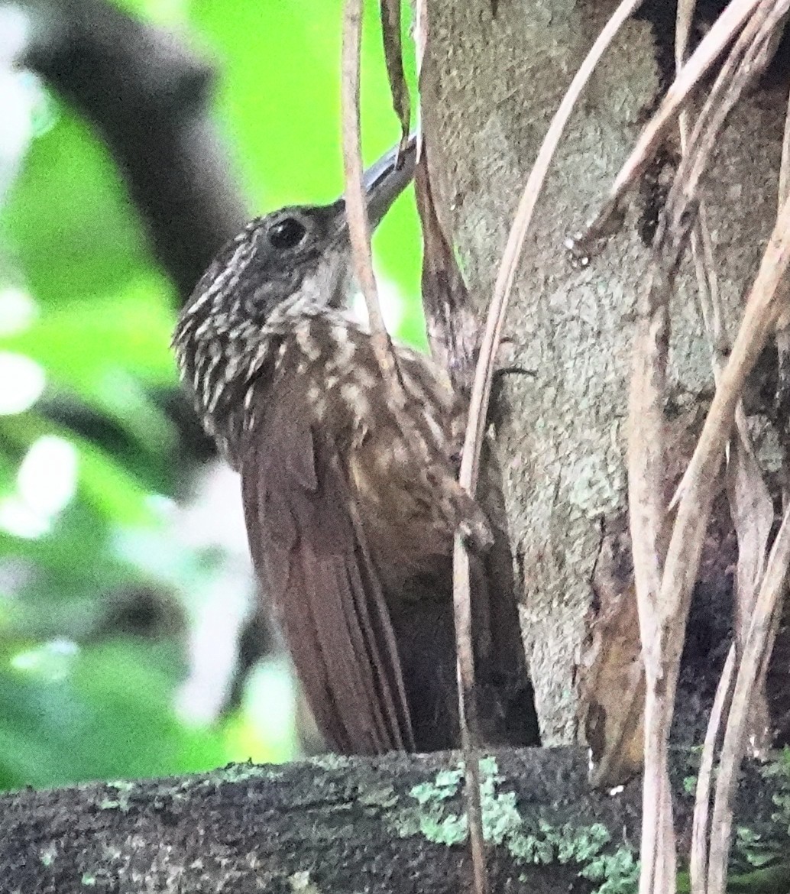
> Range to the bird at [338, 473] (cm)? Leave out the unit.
42.6
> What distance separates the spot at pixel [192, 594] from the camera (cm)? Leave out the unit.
58.6
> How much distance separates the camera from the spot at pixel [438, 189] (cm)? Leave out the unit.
36.3
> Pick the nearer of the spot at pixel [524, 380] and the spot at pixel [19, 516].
spot at pixel [524, 380]
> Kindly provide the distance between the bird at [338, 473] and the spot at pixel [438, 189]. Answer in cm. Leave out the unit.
8.5
